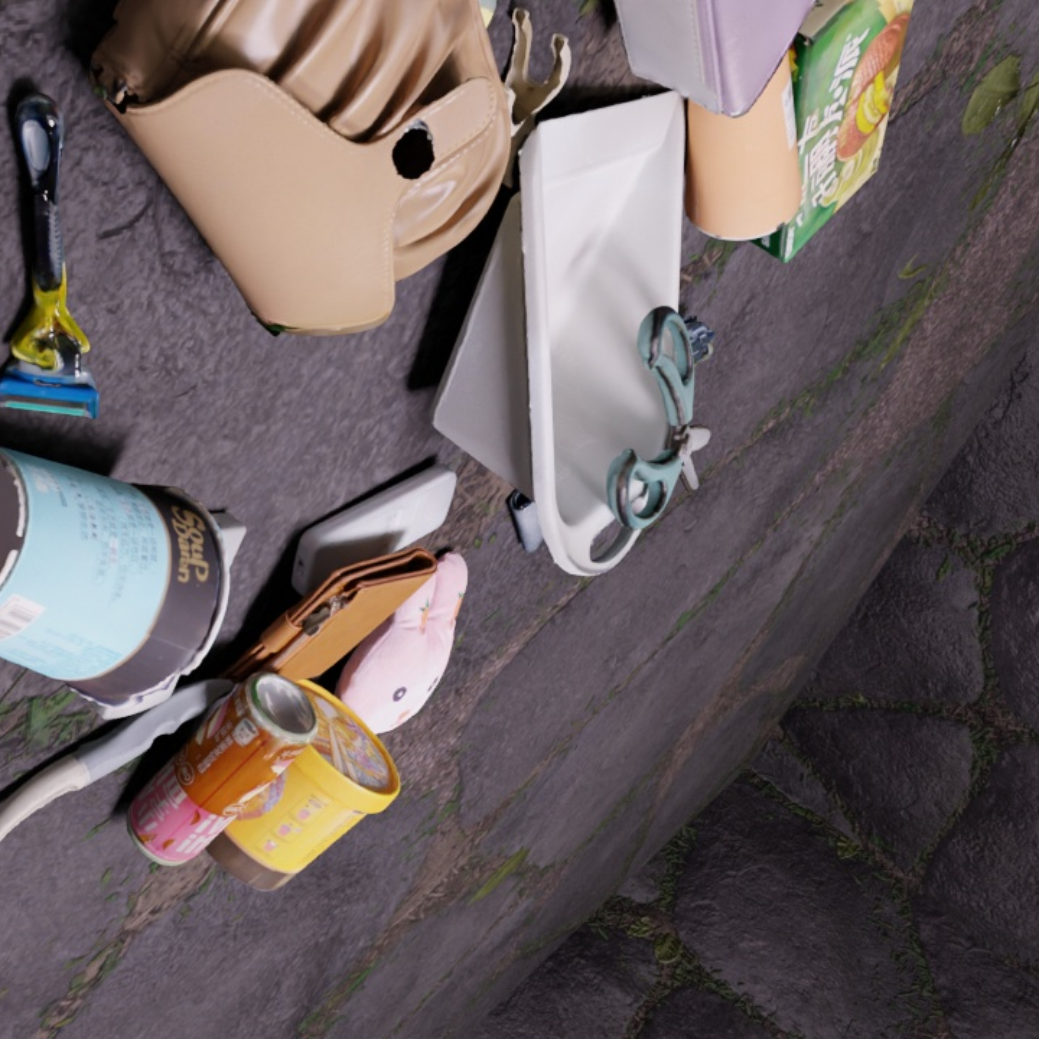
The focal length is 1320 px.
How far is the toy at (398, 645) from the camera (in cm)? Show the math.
Edges: (466, 567), (342, 702)
Actual size ≈ 14.2 cm
Size in pixels = √((466 − 342)² + (702 − 567)²) = 183 px
Distance from the camera = focal length × actual size / size in pixels = 1320 × 14.2 / 183 = 102.4 cm
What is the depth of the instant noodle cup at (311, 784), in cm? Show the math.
Edges: (347, 707), (251, 887)
Actual size ≈ 14.5 cm
Size in pixels = √((347 − 251)² + (887 − 707)²) = 204 px
Distance from the camera = focal length × actual size / size in pixels = 1320 × 14.5 / 204 = 93.8 cm
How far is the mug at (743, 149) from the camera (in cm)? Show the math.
Edges: (777, 65), (791, 219)
Actual size ≈ 10.0 cm
Size in pixels = √((791 − 777)² + (219 − 65)²) = 155 px
Distance from the camera = focal length × actual size / size in pixels = 1320 × 10.0 / 155 = 85.2 cm
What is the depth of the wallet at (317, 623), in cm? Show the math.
Edges: (223, 675), (434, 555)
Actual size ≈ 16.1 cm
Size in pixels = √((434 − 223)² + (675 − 555)²) = 243 px
Distance from the camera = focal length × actual size / size in pixels = 1320 × 16.1 / 243 = 87.5 cm
